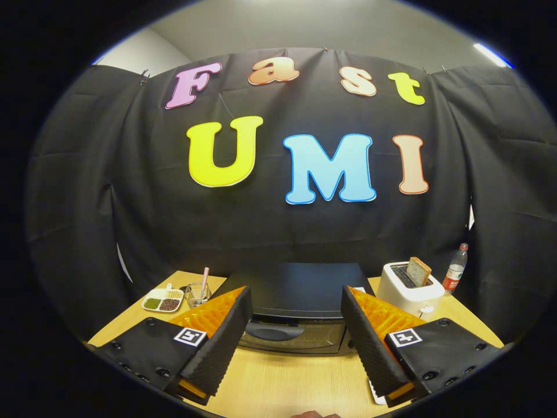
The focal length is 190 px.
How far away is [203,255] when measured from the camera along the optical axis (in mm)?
745

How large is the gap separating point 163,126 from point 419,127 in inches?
50.96

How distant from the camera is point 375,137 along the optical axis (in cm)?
71.3

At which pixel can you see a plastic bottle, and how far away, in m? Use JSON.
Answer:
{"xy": [455, 269], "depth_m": 0.385}

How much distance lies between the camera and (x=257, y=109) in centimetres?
73.1

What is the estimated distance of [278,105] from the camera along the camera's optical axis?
28.67 inches

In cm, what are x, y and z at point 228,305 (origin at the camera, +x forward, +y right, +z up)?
(10.8, -3.5, -7.2)

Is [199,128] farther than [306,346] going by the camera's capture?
Yes

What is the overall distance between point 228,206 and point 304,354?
62.4 cm

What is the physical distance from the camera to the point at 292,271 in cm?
44.2

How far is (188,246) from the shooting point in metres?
0.743

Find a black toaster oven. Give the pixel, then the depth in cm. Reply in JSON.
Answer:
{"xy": [297, 295], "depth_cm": 33.1}

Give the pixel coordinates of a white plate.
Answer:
[377,395]

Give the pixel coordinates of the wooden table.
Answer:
(297, 380)

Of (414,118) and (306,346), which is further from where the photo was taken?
(414,118)

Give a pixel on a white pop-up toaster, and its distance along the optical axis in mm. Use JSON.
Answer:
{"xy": [409, 288], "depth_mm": 334}

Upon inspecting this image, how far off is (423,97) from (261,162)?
3.579 ft

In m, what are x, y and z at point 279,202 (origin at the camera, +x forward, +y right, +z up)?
(0.728, 0.005, 0.029)

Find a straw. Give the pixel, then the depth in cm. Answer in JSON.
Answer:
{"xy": [204, 278], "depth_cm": 52.5}

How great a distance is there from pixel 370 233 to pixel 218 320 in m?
0.753

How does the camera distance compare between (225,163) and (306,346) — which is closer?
(306,346)

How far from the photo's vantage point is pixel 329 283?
369 mm

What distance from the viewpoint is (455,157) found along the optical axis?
651 millimetres
